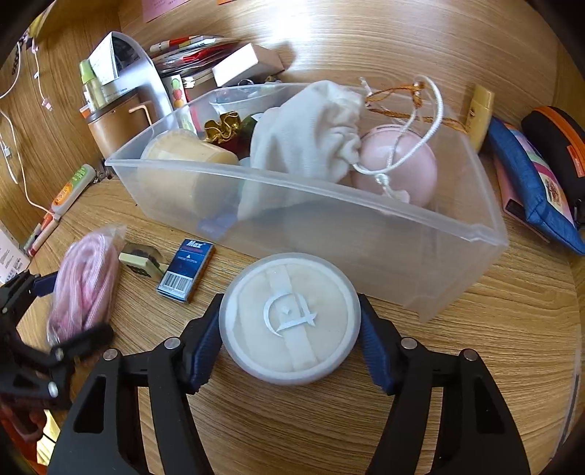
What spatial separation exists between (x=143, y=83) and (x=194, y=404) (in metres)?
0.371

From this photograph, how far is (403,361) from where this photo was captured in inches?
2.56

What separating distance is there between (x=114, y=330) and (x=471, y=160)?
0.814 feet

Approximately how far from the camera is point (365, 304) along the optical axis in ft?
0.321

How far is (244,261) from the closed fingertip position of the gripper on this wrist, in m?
0.046

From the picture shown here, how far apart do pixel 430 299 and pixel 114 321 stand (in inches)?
8.20

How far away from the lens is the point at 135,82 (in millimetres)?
209

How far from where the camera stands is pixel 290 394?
9.7cm

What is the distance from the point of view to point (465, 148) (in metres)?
0.087

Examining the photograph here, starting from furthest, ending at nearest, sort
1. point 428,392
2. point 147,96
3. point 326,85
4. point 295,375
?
point 147,96 > point 326,85 > point 295,375 > point 428,392

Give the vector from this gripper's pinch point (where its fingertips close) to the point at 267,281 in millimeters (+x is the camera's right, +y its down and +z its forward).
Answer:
(-11, -18, -24)

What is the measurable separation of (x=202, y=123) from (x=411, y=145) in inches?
8.81

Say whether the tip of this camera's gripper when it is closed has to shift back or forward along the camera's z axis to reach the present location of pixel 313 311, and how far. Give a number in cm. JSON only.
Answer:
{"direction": "back", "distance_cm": 3.4}

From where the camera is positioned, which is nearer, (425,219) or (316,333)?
(425,219)

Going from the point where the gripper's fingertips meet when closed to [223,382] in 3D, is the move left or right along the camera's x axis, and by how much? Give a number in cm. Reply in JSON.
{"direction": "left", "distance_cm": 3.6}

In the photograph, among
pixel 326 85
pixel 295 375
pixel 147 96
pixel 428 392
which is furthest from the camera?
pixel 147 96

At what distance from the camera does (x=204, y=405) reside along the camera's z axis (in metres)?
0.093

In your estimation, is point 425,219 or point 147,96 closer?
point 425,219

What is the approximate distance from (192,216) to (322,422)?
0.480 ft

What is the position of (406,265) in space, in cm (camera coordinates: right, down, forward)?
(5.0, 1.0, 8.6)

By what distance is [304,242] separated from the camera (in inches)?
4.30

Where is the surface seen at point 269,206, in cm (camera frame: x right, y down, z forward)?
(-0.8, -1.6, 9.6)

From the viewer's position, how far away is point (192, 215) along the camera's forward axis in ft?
0.462

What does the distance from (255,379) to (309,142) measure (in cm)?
12.8

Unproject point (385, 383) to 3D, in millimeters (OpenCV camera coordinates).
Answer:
(33, 48, 60)

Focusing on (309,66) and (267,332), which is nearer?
(267,332)

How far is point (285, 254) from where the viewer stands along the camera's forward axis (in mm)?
114
